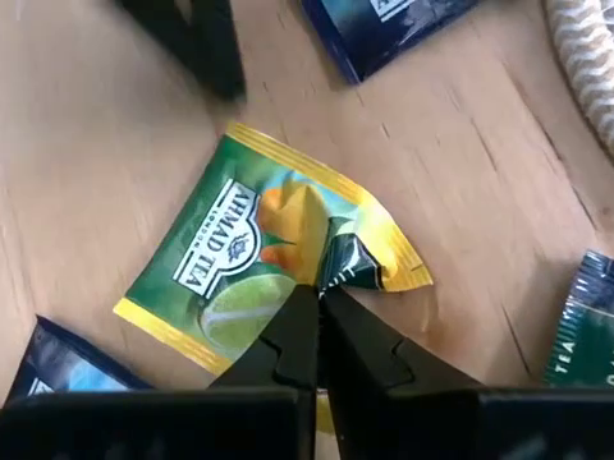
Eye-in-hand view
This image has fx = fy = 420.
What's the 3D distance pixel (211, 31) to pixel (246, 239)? 2.5 inches
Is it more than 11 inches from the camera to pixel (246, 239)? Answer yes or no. No
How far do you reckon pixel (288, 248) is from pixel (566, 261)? 2.8 inches
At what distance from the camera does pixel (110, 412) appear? 1.3 inches
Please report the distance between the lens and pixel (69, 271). 5.2 inches
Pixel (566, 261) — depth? 4.3 inches
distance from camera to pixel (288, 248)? 4.6 inches
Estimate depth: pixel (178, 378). 4.8 inches
